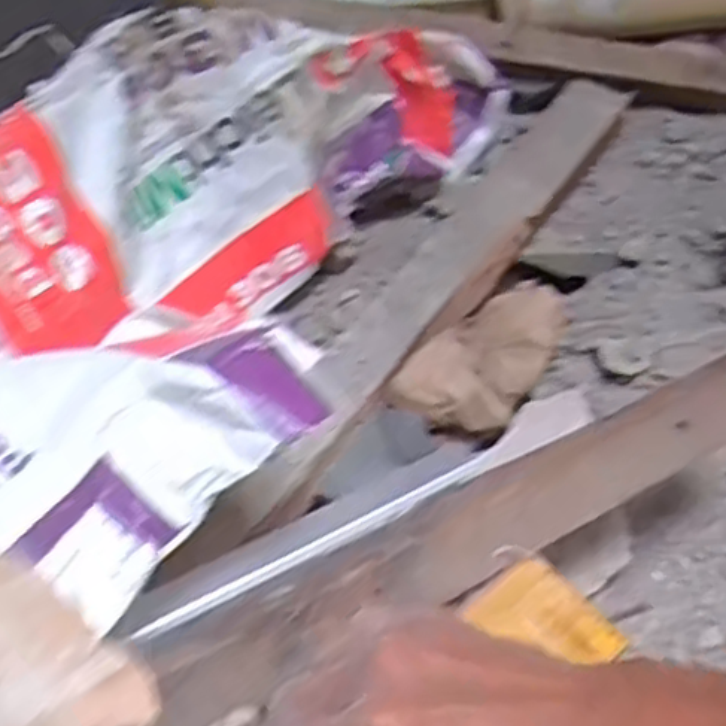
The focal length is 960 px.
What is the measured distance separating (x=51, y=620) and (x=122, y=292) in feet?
1.16

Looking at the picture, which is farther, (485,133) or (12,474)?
(485,133)

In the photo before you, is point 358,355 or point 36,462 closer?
point 36,462

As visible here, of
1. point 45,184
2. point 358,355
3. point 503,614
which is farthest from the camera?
point 358,355

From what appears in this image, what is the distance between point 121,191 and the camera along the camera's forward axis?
2.122ft

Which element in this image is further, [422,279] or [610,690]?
[422,279]

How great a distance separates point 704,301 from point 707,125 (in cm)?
24.3

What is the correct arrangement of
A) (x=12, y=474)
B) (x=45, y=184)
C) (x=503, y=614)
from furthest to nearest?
(x=45, y=184) > (x=12, y=474) > (x=503, y=614)

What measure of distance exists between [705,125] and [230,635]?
26.55 inches

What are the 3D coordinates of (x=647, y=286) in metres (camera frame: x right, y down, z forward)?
(0.218, -0.058, 0.733)

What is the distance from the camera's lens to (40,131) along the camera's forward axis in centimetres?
59.0

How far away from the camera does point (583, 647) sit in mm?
388

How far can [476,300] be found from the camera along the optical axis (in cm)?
71.4

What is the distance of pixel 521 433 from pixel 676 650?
0.16 meters

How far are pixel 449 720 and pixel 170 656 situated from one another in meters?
0.17

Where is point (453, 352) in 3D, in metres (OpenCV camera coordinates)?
(0.061, -0.007, 0.649)

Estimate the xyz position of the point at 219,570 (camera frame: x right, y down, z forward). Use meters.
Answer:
(-0.084, 0.122, 0.570)

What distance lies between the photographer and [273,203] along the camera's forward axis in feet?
2.38

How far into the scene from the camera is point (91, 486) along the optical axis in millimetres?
458

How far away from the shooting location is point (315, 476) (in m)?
0.63

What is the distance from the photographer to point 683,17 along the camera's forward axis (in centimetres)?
94.2

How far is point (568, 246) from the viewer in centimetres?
76.6

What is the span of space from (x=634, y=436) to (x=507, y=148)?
404 millimetres
